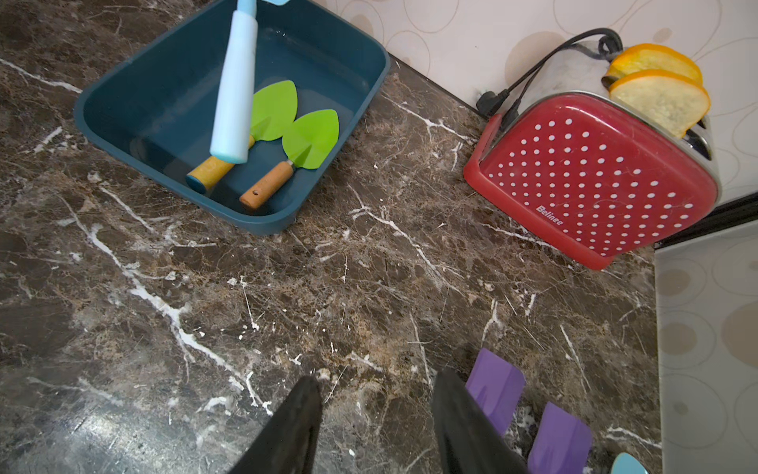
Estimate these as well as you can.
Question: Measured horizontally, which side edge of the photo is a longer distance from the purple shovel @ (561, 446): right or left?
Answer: left

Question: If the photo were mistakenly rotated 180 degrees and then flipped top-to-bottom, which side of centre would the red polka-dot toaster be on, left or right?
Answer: left

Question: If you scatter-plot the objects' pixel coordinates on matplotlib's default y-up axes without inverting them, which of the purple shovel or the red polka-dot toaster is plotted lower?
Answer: the red polka-dot toaster

